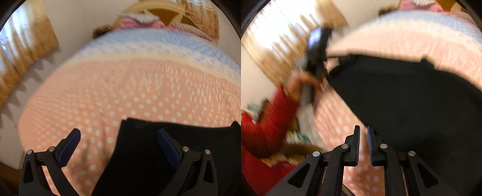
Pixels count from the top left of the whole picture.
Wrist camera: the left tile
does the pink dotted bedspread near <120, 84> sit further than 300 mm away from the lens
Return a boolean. False
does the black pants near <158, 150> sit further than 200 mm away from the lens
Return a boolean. False
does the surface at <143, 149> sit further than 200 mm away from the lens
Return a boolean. False
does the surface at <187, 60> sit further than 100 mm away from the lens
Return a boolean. True
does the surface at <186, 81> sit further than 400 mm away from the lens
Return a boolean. False
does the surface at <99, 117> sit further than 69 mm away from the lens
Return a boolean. True
